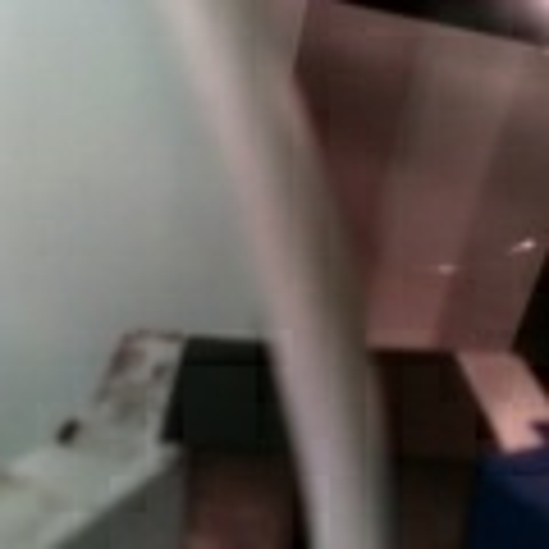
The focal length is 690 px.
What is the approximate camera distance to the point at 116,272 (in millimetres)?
166

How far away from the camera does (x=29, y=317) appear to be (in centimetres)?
17.6

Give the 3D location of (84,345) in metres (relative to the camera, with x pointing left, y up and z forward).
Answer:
(0.053, -0.012, 0.174)

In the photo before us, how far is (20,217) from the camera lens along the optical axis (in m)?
0.169

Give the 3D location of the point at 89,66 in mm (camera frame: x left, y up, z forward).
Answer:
(46, 51, 155)

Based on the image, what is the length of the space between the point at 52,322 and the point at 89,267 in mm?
19

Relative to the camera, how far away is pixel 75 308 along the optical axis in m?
0.172

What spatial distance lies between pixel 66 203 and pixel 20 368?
0.046 meters

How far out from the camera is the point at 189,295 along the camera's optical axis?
16.2 cm

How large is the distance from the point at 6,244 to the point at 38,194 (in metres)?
0.017

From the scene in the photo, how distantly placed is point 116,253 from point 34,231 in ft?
0.072

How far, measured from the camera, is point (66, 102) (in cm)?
15.8

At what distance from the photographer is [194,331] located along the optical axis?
0.164 metres

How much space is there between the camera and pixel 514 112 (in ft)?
0.596

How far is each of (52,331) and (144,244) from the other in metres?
0.036

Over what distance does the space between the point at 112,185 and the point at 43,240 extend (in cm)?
2.4

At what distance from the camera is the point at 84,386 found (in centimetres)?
17.6

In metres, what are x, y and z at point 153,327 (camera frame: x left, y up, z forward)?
(0.035, -0.008, 0.167)
